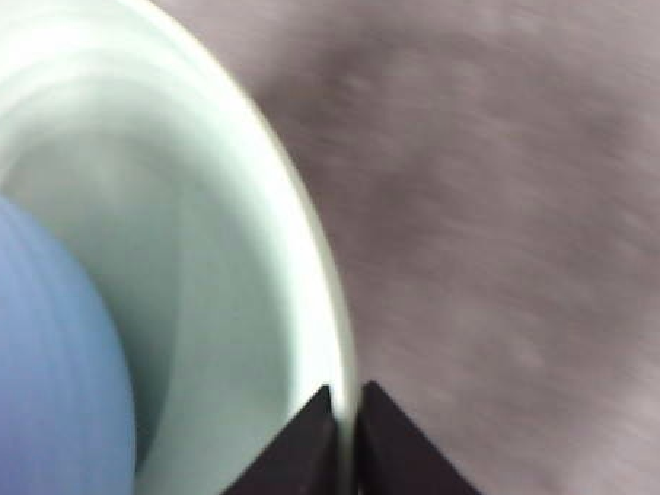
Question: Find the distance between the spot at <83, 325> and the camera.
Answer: approximately 140 millimeters

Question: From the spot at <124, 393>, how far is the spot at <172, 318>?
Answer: approximately 26 millimeters

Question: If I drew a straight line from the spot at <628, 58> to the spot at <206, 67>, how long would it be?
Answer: approximately 162 millimeters

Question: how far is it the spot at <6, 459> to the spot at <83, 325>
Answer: approximately 35 millimeters

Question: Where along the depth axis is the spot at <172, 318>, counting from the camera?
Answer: approximately 168 millimeters

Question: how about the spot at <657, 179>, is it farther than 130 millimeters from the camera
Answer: yes

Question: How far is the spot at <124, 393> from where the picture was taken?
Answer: approximately 148 millimeters

